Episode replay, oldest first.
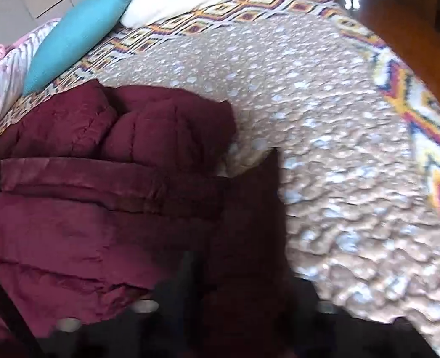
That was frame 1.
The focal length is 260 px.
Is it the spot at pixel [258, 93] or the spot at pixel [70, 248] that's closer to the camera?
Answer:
the spot at pixel [70, 248]
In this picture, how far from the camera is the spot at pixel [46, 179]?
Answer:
about 16.0 cm
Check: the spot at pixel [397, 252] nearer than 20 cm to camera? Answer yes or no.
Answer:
yes
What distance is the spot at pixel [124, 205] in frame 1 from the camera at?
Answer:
about 15.9 cm
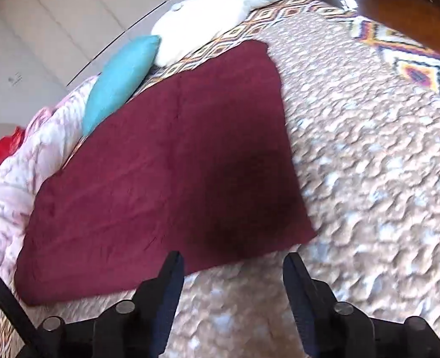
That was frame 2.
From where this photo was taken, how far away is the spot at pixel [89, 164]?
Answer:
about 32.4 cm
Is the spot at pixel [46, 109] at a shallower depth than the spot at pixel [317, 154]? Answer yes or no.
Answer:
no
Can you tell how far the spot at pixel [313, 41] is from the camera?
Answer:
about 38.0 cm
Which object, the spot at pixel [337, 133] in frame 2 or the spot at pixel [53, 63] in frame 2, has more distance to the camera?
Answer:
the spot at pixel [53, 63] in frame 2
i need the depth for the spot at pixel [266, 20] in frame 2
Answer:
about 62.2 cm
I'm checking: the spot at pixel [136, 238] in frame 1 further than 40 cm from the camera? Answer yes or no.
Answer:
no
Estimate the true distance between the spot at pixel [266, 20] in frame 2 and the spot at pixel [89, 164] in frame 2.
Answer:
about 60.3 cm
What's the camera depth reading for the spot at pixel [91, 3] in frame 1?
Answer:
about 54.3 cm
